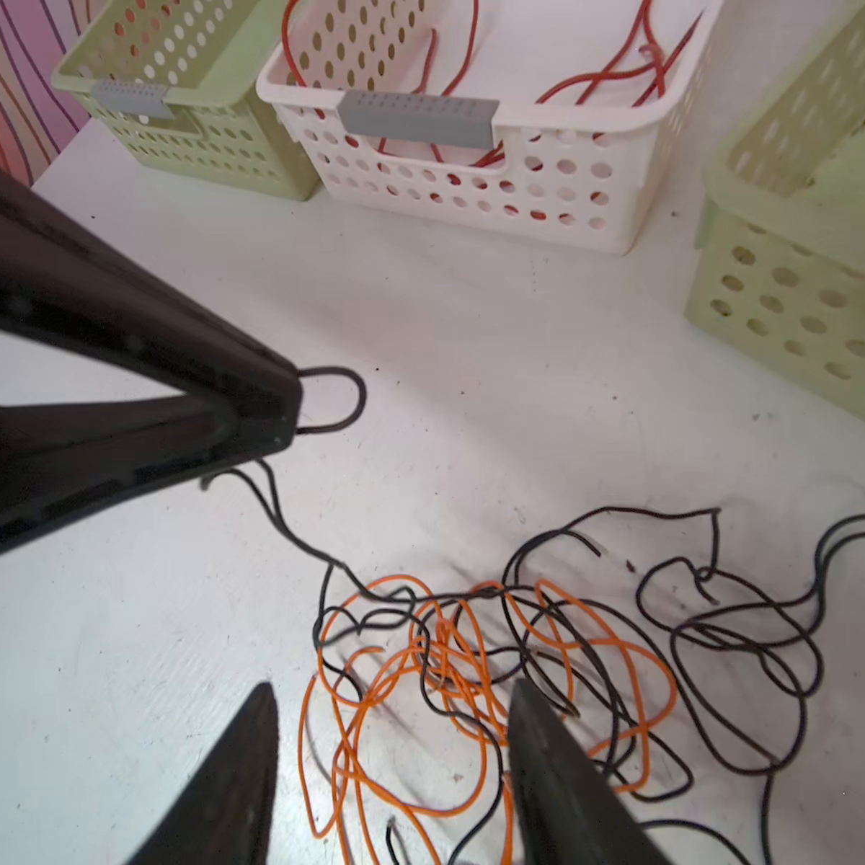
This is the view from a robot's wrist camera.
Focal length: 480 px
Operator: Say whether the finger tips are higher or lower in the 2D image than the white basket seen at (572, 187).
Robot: lower
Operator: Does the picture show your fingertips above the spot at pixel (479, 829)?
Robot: yes
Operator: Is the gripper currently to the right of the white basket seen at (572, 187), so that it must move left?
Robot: no
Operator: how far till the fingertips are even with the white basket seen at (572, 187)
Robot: 178 mm
